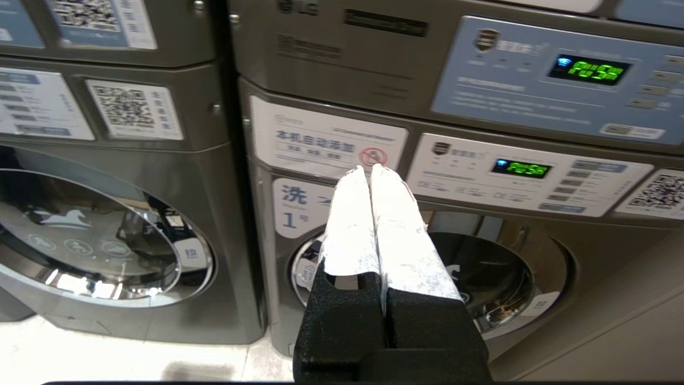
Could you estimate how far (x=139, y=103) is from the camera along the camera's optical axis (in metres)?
0.455

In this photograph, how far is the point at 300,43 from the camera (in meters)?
0.358

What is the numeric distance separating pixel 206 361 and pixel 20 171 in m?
0.774

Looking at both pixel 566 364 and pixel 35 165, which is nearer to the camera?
pixel 35 165

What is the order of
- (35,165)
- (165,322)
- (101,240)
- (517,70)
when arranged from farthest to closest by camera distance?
(165,322) → (101,240) → (35,165) → (517,70)

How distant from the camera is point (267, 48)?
0.369 metres

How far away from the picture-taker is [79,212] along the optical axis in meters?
0.650

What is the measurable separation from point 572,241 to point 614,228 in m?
0.056

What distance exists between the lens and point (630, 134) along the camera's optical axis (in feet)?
1.287

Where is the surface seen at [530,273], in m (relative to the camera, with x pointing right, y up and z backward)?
(0.337, -0.145, -0.643)

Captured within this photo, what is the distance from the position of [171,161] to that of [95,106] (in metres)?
0.117

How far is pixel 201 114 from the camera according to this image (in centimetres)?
48.0

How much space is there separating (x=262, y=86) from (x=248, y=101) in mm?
43

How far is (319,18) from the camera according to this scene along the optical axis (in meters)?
0.336

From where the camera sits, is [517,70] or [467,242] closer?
[517,70]

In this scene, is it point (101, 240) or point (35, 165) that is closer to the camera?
point (35, 165)

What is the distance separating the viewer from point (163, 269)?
31.40 inches

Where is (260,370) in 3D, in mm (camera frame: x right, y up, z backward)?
(-249, -544, -1093)

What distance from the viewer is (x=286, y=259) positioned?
2.231 feet

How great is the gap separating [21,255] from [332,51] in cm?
84.6

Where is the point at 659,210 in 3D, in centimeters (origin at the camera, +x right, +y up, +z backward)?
(43.5, -2.5, -49.1)

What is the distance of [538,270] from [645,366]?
509 mm

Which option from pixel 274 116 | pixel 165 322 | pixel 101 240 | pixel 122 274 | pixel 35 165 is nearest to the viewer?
pixel 274 116
